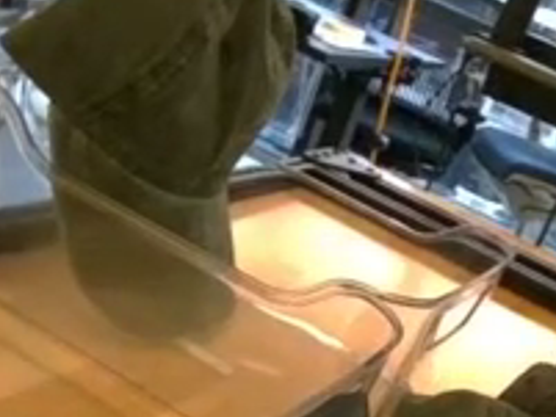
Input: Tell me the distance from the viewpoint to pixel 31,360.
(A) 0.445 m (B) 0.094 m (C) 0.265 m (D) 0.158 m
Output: A
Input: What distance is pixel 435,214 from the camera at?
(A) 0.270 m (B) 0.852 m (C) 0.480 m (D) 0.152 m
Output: B
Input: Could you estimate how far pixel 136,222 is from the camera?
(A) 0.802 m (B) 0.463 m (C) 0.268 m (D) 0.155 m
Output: B
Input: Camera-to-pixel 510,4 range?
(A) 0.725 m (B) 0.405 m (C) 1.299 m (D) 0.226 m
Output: C
